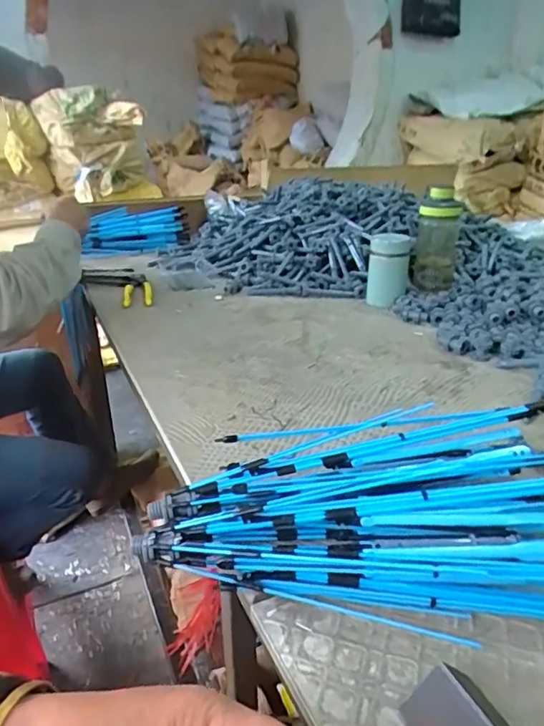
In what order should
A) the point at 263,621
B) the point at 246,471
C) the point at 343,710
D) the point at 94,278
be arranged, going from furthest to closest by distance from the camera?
the point at 94,278
the point at 246,471
the point at 263,621
the point at 343,710

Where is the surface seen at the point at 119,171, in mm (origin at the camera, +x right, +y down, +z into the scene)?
(-579, -729, 2076)

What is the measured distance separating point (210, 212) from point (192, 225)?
2.13 inches

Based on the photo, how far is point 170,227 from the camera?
4.244 ft

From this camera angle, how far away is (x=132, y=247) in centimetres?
126.4

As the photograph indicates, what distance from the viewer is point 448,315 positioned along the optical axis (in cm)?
83.5

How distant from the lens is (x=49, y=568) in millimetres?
1382

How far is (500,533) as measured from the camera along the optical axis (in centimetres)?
36.3

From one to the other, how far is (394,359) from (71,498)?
0.61 m

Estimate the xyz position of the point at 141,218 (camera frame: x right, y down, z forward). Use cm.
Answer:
(-30.5, -33.9, 127.4)

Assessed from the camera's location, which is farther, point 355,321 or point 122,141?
point 122,141

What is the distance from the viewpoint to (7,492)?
902 mm

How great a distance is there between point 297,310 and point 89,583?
0.93m

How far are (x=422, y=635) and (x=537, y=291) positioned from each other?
0.67m

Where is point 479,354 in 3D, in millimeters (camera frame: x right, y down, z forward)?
(277, -11, 728)

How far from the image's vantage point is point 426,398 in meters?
0.63

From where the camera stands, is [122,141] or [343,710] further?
[122,141]

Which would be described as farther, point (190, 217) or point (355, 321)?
point (190, 217)

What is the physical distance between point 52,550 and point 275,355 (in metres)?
1.08

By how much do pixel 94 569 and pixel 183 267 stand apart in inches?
32.74

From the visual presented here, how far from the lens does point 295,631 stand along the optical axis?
347 millimetres

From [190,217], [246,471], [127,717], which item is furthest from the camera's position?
[190,217]

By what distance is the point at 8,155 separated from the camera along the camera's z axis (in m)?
1.95
